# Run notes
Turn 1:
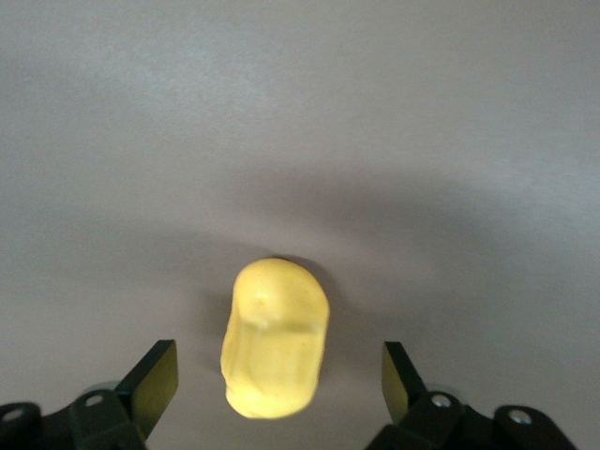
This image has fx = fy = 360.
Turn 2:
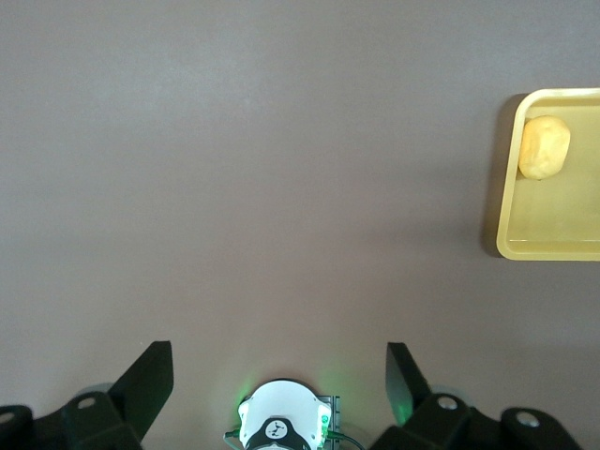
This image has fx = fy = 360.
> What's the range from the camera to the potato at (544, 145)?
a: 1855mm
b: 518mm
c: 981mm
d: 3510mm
b
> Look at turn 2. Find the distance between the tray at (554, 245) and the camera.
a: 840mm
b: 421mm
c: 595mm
c
